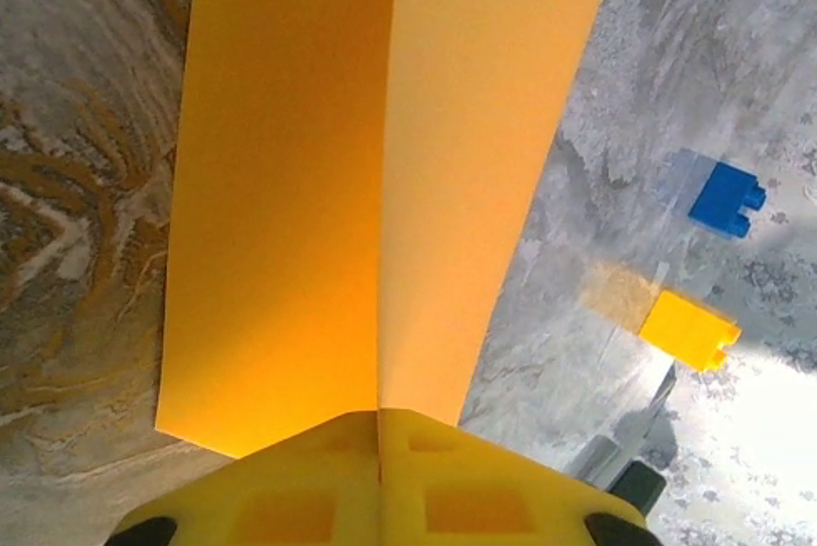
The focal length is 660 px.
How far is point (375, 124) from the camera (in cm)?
8.1
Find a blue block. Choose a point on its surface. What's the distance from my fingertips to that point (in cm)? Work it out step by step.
Where the fingertips would meet: at (374, 446), depth ~ 9.3 cm
Blue block: at (732, 191), depth ~ 32.3 cm
Forward = object depth - fingertip depth = 32.3 - 9.3 = 23.0 cm
Right of the fingertips ~ 18.1 cm
Down from the fingertips ~ -3.9 cm
Distance = sqrt(forward**2 + right**2 + down**2) = sqrt(23.0**2 + 18.1**2 + (-3.9)**2) = 29.5 cm
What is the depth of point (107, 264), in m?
0.080
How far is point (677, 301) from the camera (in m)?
0.367
